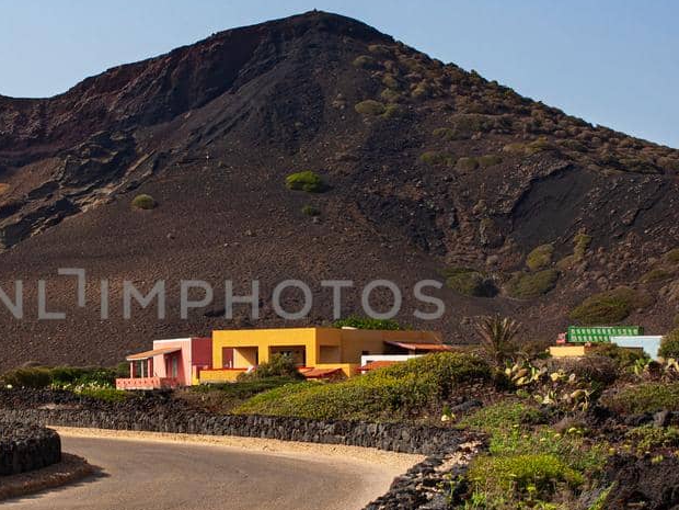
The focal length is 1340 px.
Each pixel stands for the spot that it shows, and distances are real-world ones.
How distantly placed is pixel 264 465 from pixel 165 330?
55.3 meters

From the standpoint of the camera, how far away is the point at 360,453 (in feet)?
81.7

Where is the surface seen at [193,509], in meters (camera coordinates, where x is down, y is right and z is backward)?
(2.97, -1.70, -15.43)

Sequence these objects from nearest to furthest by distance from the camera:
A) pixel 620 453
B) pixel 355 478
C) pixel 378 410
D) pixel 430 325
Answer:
pixel 620 453 → pixel 355 478 → pixel 378 410 → pixel 430 325

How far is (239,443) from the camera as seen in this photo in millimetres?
29017

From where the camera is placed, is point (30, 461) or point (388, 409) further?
point (388, 409)

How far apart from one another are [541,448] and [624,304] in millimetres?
62408

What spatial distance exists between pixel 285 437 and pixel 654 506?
20233 mm

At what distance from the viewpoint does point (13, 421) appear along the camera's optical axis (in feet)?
119

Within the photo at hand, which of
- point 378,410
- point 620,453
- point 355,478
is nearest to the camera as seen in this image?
point 620,453

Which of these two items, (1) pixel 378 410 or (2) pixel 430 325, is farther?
(2) pixel 430 325

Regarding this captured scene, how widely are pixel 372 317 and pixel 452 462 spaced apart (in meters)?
62.2

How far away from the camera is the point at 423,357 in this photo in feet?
121

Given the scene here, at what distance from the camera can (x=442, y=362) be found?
34.8 meters

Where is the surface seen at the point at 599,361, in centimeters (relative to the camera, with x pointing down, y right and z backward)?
(248, 597, -3185)

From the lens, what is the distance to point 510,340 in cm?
4058

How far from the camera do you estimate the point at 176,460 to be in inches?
936

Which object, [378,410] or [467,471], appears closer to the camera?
[467,471]

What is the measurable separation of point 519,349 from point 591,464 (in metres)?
31.4

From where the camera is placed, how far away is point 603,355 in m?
35.0

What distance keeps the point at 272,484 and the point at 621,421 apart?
5054 mm

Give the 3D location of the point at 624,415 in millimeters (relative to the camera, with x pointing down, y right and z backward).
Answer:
(2477, 4352, -21172)

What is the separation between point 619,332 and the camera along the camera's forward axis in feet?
202
